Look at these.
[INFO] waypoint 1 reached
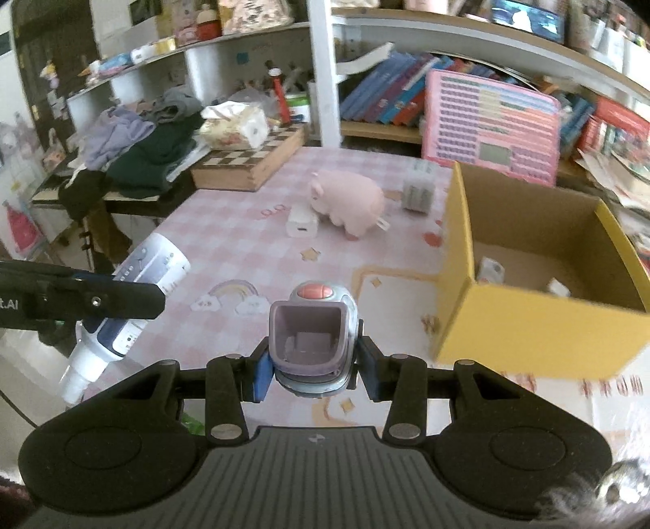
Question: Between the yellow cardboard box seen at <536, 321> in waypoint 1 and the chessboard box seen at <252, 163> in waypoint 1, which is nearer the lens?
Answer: I'd say the yellow cardboard box.

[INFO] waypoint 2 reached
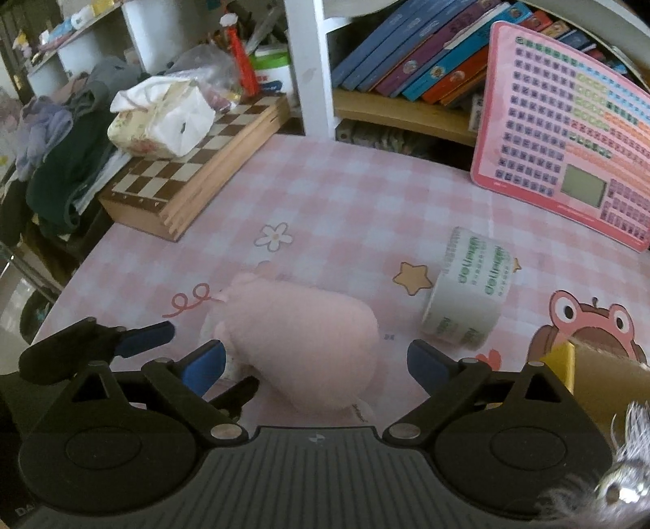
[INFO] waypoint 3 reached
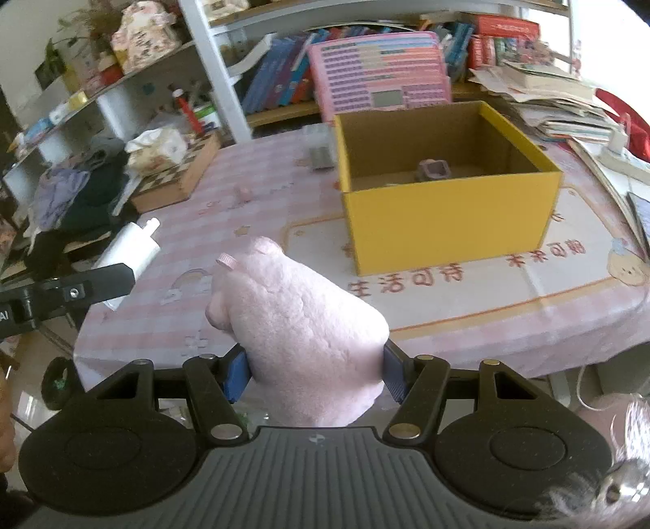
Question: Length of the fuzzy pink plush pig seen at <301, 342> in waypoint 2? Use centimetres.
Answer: 9.9 centimetres end to end.

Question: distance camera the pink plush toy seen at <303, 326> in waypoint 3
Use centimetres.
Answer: Somewhere near 11.5 centimetres.

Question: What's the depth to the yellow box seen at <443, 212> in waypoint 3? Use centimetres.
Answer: Approximately 27.4 centimetres.

